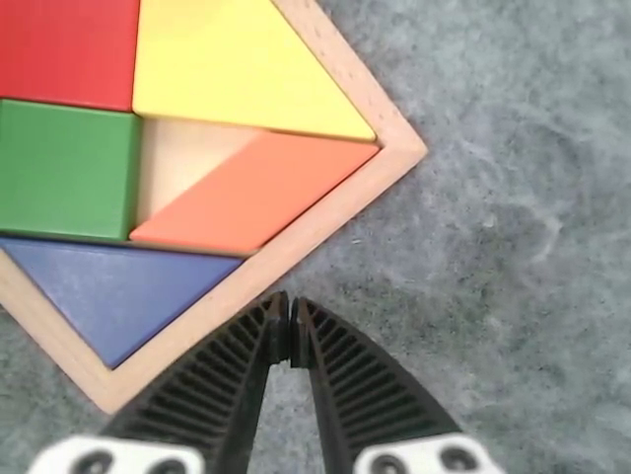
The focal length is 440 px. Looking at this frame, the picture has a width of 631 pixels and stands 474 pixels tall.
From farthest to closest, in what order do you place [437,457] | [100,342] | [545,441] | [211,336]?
[545,441]
[100,342]
[211,336]
[437,457]

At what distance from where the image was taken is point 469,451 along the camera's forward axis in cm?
7.5

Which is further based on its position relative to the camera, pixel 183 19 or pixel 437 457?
pixel 183 19

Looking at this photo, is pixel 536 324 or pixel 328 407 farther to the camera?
pixel 536 324

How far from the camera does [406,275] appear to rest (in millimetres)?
142

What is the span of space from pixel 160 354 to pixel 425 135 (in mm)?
104

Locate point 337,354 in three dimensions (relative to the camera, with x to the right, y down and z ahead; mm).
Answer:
(3, 28, 106)

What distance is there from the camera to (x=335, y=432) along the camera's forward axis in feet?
0.269

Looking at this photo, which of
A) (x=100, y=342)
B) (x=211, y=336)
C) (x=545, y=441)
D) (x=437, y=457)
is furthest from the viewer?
(x=545, y=441)

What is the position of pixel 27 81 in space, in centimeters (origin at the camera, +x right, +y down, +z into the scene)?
(-8.0, -4.2, 11.9)

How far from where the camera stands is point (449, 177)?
5.55 inches

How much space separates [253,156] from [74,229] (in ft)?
0.174

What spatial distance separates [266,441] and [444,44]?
136mm

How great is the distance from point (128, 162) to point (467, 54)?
107 mm

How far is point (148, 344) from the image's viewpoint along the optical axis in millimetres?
129

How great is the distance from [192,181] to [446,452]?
0.324 ft

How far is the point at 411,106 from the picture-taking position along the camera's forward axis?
0.456ft

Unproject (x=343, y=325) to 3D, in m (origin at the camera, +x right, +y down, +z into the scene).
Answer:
(0.005, 0.022, 0.113)

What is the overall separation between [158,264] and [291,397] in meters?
0.058

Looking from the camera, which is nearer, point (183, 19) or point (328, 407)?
point (328, 407)

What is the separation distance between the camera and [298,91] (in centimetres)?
12.7

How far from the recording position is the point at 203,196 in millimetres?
128

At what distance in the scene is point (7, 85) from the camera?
119 millimetres
